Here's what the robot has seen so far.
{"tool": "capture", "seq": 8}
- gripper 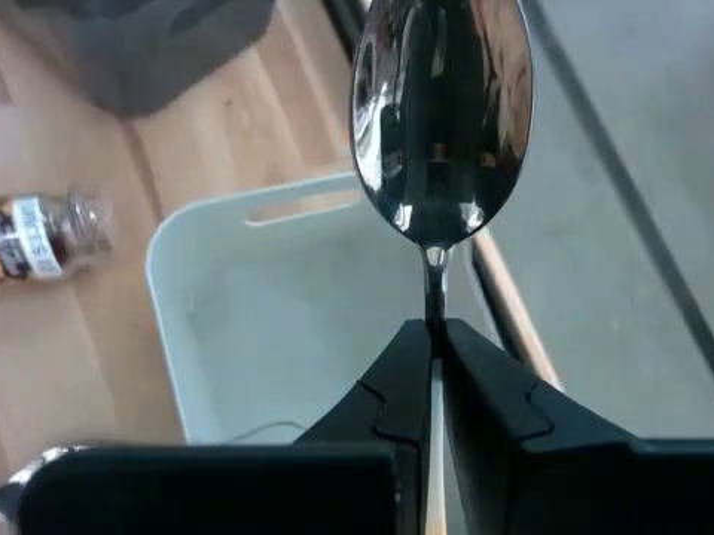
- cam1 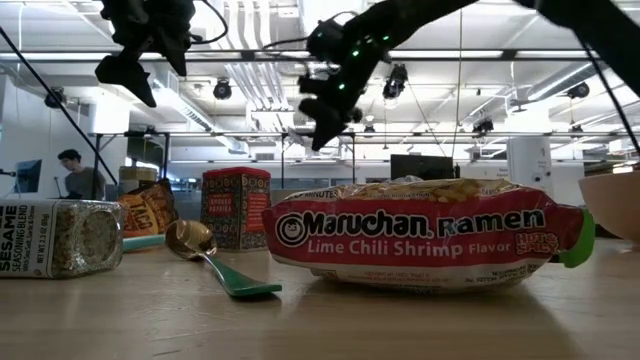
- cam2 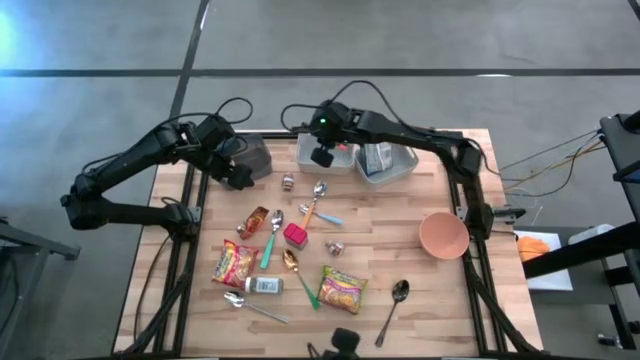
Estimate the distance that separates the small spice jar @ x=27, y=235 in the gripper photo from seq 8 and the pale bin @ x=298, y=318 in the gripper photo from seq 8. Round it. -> approx. 12 centimetres
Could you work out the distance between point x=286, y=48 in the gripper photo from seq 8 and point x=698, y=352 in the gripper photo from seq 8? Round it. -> approx. 151 centimetres
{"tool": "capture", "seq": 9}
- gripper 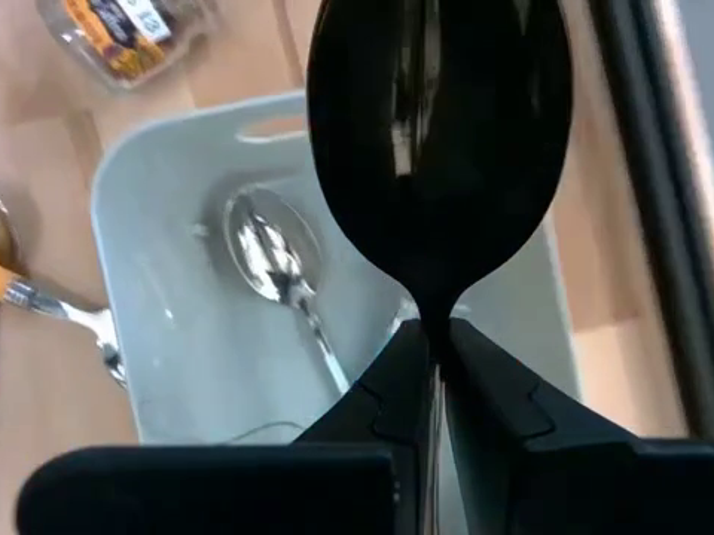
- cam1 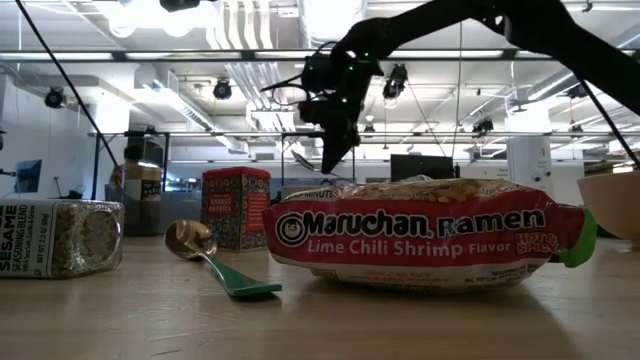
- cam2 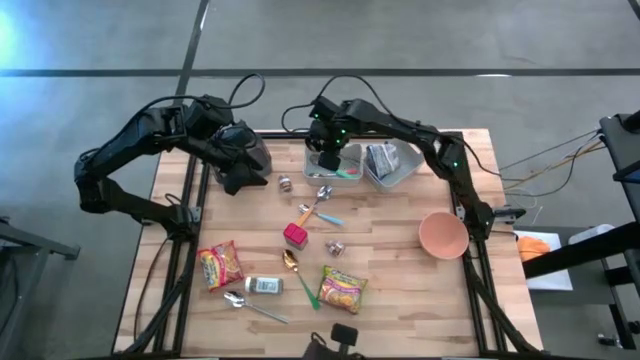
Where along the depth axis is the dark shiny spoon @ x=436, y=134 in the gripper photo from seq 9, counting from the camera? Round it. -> approx. 8 centimetres
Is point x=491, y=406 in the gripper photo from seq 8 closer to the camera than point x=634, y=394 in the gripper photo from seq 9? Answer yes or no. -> yes
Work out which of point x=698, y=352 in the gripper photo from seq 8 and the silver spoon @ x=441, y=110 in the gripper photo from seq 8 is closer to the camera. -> the silver spoon @ x=441, y=110 in the gripper photo from seq 8
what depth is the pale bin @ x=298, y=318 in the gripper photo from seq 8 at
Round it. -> approx. 26 centimetres
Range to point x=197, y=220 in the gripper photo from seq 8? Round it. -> approx. 19 centimetres
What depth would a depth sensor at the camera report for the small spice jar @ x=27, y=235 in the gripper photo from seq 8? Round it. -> approx. 21 centimetres
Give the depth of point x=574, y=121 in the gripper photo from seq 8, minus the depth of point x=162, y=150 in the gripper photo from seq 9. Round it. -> 131 centimetres
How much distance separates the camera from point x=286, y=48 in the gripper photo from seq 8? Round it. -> approx. 31 centimetres
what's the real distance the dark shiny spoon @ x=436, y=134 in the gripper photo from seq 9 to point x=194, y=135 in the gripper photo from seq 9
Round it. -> approx. 10 centimetres
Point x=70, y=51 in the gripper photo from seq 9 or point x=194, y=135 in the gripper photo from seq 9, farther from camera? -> point x=70, y=51 in the gripper photo from seq 9
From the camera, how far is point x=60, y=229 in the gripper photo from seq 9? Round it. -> approx. 22 centimetres
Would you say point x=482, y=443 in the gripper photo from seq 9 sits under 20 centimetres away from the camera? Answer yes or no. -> yes
